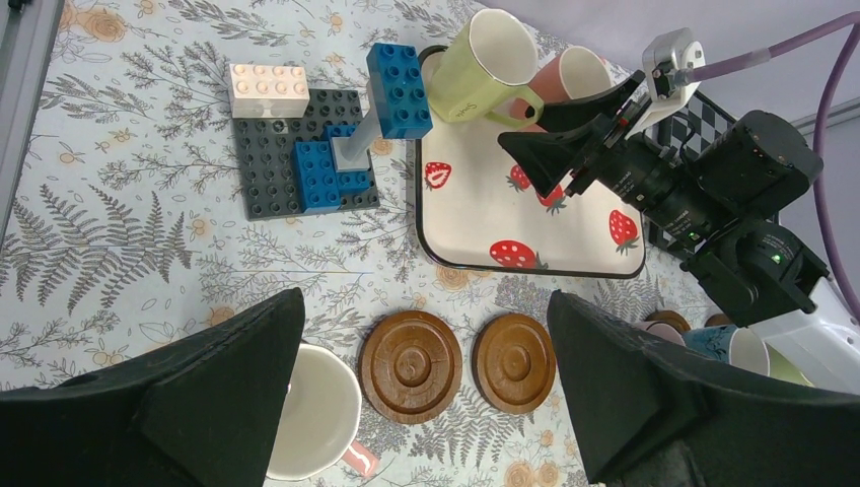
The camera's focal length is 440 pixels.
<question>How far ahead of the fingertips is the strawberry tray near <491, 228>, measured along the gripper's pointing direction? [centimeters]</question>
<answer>26.7 cm</answer>
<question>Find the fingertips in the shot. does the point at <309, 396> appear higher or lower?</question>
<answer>Lower</answer>
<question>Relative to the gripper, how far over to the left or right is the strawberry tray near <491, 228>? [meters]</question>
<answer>Right: 0.072 m</answer>
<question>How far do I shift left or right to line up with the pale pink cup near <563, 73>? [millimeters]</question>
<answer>Right: 154 mm</answer>
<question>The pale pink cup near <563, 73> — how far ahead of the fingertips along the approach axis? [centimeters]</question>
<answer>39.8 cm</answer>
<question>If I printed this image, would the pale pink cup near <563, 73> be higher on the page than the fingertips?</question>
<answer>Yes</answer>
